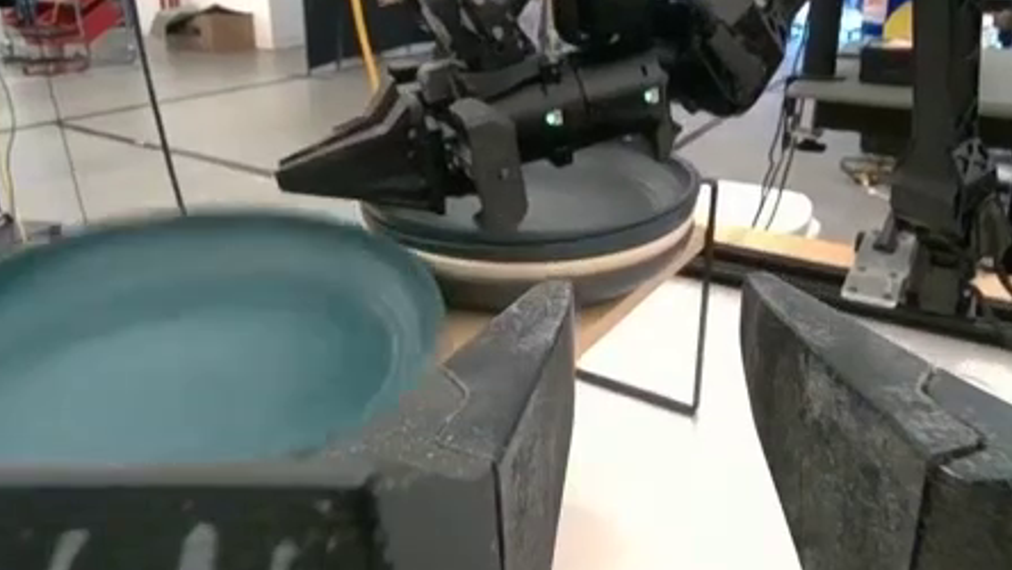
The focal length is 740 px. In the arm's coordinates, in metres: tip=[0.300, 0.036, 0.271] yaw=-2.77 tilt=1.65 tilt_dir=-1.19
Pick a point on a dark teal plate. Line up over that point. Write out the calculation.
Dark teal plate: at (137, 336)
Going straight down, the gripper lands: below the picture
Error right in the picture ≈ -0.213 m
Error up in the picture ≈ 0.203 m
Picture right, in the arm's axes = (cos(yaw), sin(yaw)) = (cos(-2.77), sin(-2.77)) = (-0.932, -0.363)
Picture up, in the arm's axes = (-sin(yaw), cos(yaw)) = (0.363, -0.932)
Move = error right × picture right + error up × picture up = -0.213 × (-0.932, -0.363) + 0.203 × (0.363, -0.932) = (0.272, -0.112) m
Target = tip + move = (0.300, 0.036) + (0.272, -0.112) = (0.572, -0.076) m
Length of the move = √(0.272² + (-0.112)²) = 0.294 m
Lined up before the move (within 0.02 m)? 0.294 ≥ 0.02, so no
